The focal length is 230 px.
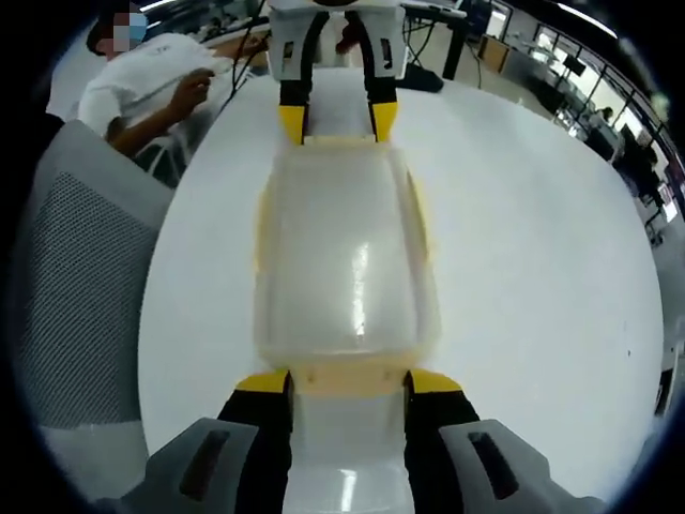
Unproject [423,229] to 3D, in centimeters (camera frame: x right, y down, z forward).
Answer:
(5.7, -2.5, 15.9)

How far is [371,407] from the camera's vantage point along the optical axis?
11.6cm

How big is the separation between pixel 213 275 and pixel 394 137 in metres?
0.206

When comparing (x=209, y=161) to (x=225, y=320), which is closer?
(x=225, y=320)

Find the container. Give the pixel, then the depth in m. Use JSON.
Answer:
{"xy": [348, 257], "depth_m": 0.149}

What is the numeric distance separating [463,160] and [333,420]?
0.822 feet

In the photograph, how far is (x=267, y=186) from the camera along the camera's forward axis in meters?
0.172

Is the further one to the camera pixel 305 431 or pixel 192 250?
pixel 192 250

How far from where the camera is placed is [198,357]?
12.4 centimetres

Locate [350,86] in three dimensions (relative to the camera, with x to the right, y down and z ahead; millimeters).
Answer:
(6, -249, 248)

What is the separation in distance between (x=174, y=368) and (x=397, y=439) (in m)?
0.163

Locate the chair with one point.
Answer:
[80,289]

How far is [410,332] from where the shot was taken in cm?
13.3

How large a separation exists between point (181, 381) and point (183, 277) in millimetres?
81

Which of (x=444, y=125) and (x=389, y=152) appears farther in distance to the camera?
(x=444, y=125)

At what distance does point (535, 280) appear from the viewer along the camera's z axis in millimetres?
145

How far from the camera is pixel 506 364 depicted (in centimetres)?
12.2

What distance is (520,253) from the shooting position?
15.4 cm

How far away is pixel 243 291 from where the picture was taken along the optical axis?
142 millimetres
